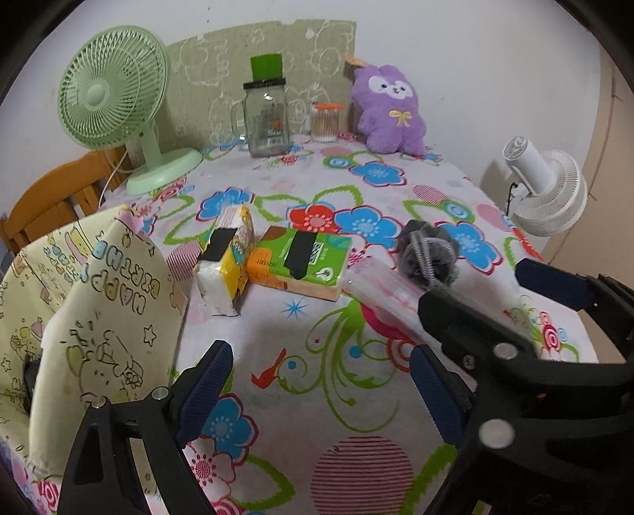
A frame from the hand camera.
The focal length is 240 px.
The surface at column 157, row 253 and the surface at column 359, row 216: distance? 19.6 cm.
How much is the distance from the surface at column 170, row 204 to the surface at column 291, row 295? 25.0 cm.
Measure how far the surface at column 248, row 215 and the surface at column 392, row 395 are from each other. 16.2 cm.
Which is nearer to the camera, would you say: the surface at column 248, row 215 or the surface at column 359, row 216? The surface at column 248, row 215.
